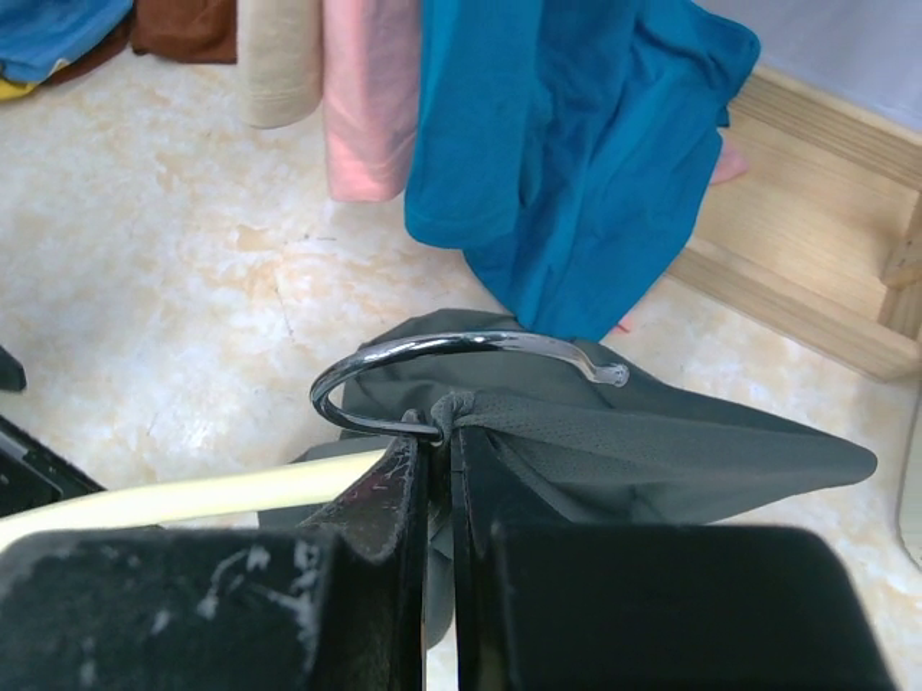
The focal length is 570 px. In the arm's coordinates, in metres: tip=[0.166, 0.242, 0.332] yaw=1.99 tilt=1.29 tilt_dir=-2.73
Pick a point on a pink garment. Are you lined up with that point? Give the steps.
Pink garment: pixel (369, 35)
Where the gripper would land if it went straight down: (442, 541)
Offset right in the picture ≈ -0.037 m
Offset up in the picture ≈ 0.194 m
Picture right, in the arm's axes = (cos(yaw), sin(yaw)) = (cos(1.99), sin(1.99)) = (-0.407, 0.913)
Picture up, in the arm's axes = (-sin(yaw), cos(yaw)) = (-0.913, -0.407)
Move = offset right * picture right + offset up * picture up = -0.037 * (-0.407, 0.913) + 0.194 * (-0.913, -0.407) = (-0.162, -0.113) m
Goal = tip + move = (0.166, 0.242) + (-0.162, -0.113) = (0.004, 0.129) m
Distance to move = sqrt((-0.162)^2 + (-0.113)^2) = 0.198 m
Lined up (within 0.02 m)? 0.198 >= 0.02, so no
